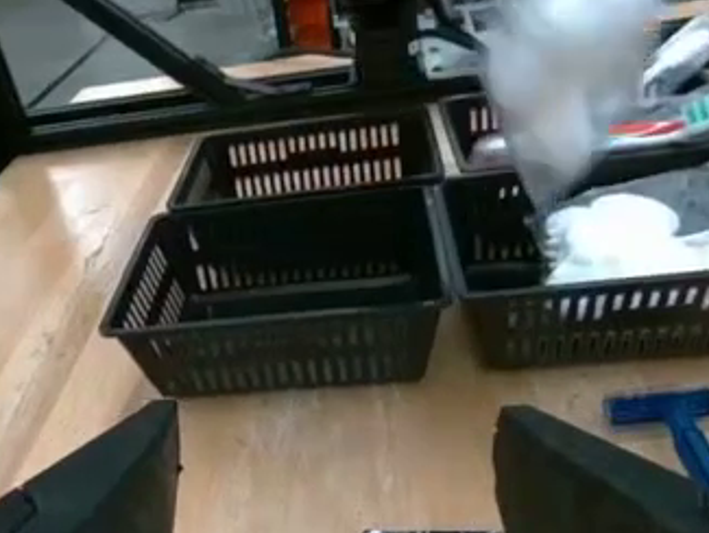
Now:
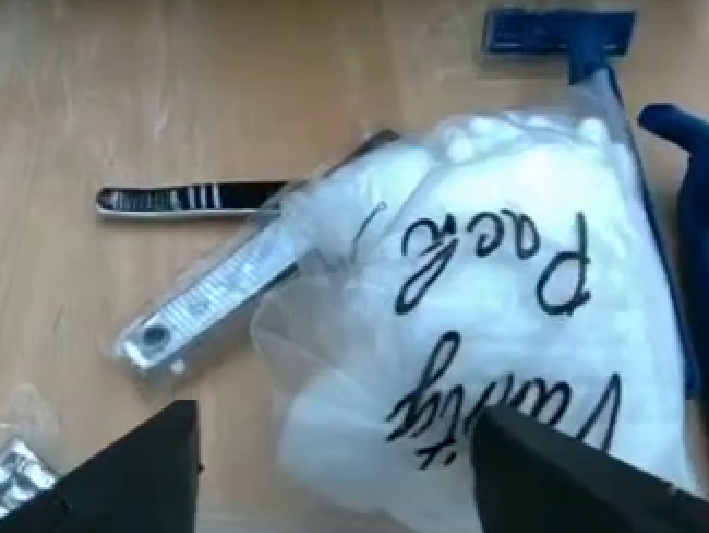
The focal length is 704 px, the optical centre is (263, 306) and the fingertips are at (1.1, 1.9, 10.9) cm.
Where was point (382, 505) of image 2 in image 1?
out of view
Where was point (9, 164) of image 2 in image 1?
[296, 513]
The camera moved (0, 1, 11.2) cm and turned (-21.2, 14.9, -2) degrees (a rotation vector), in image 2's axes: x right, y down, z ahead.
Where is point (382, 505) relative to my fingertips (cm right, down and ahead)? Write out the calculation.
Match in image 1: out of view, so can't triangulate
Estimated depth ≈ 11.2 cm
Right of the camera = (x - centre x) × depth / focal length = (382 - 263) × 11.2 / 704 = 1.9 cm
Down from the camera = (y - centre y) × depth / focal length = (505 - 306) × 11.2 / 704 = 3.2 cm
From the fingertips = (right, down, depth) - fingertips = (1.9, 3.2, 11.2) - (1.1, 1.9, 10.9) = (0.8, 1.3, 0.3) cm
Between the fingers? maybe
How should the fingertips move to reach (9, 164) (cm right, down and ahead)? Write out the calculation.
Match in image 1: (296, 513)
Lens distortion: small
With the camera's turn undone = (296, 513) rotated by (21.2, -14.9, 2) degrees = (108, 245)
Disparity in x = 108 - 9 = 99 px
Pixels from centre = 108 - 263 = -155 px
Depth = (focal length × move right - pixels from centre × move ahead) / disparity = (704 × 0 - (-155) × 11.2) / 99 = (0 - (-1736)) / 99 = 1736 / 99 = 17.5 cm
Right of the camera = (x - centre x) × depth / focal length = (9 - 263) × 17.5 / 704 = -6.3 cm
Down from the camera = (y - centre y) × depth / focal length = (164 - 306) × 17.5 / 704 = -3.5 cm
From the fingertips = (right, down, depth) - fingertips = (-6.3, -3.5, 17.5) - (1.1, 1.9, 10.9) = (-7.4, -5.4, 6.6) cm
Between the fingers? no
